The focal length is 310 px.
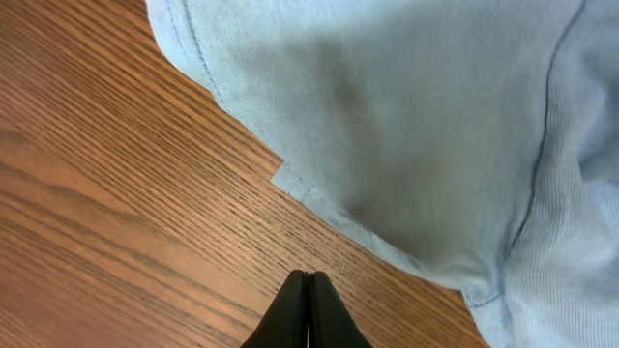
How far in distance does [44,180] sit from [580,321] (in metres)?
0.24

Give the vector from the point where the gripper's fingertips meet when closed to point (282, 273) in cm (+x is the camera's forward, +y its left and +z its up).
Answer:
(4.7, 1.1, -1.0)

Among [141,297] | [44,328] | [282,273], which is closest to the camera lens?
[282,273]

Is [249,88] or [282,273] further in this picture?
[282,273]

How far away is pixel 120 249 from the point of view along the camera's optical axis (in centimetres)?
16.0

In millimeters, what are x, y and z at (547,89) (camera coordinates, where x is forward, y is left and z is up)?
(101, -78, 27)

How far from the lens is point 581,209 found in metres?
0.10

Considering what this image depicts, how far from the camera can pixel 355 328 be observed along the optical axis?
0.198 ft

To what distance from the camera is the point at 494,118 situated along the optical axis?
0.350ft

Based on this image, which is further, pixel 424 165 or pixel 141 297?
pixel 141 297

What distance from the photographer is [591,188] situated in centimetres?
10.2

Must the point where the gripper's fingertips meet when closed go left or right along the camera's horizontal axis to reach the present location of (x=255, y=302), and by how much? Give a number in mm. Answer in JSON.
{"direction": "left", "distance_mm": 24}

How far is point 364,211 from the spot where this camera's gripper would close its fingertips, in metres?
0.04

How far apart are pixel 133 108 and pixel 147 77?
1.6cm

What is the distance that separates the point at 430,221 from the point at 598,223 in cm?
5.0

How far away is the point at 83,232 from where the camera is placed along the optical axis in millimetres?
163

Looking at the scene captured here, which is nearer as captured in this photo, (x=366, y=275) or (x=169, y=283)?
(x=366, y=275)

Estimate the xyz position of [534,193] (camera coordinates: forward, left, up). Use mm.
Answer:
(107, -78, -7)

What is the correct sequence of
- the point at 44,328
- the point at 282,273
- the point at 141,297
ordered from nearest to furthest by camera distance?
the point at 282,273, the point at 141,297, the point at 44,328

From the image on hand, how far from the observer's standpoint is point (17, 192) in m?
0.17

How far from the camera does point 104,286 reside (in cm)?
16.9

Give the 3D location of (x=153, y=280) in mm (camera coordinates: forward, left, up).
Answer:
(160, 79, -56)

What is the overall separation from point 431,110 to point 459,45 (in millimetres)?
22

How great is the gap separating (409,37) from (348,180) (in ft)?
0.18

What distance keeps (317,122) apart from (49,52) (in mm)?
127

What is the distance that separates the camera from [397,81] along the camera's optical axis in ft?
0.36

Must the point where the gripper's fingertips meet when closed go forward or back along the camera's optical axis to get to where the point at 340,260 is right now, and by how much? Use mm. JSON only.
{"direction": "forward", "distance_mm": 38}
